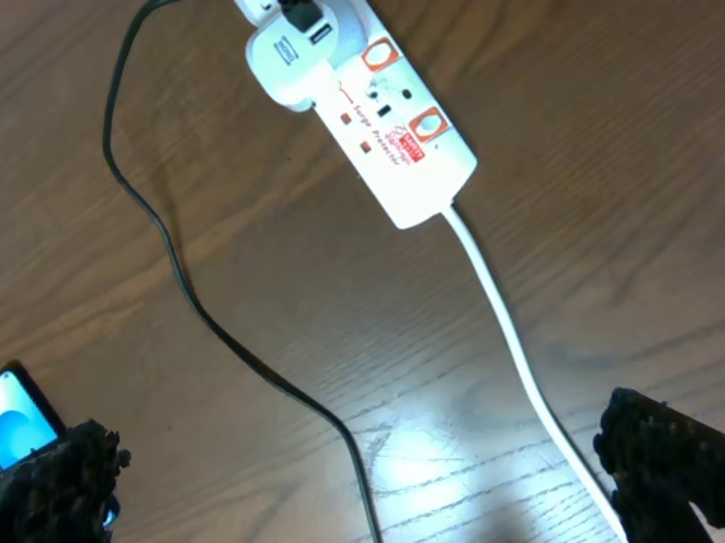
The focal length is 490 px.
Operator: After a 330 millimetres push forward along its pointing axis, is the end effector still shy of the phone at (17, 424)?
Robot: No.
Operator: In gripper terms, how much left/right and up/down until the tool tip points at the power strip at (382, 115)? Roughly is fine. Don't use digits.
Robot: Right twenty-seven millimetres / up thirty-one millimetres.
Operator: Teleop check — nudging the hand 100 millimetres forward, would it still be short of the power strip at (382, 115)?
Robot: Yes.
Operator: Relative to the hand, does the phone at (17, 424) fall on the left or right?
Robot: Left.
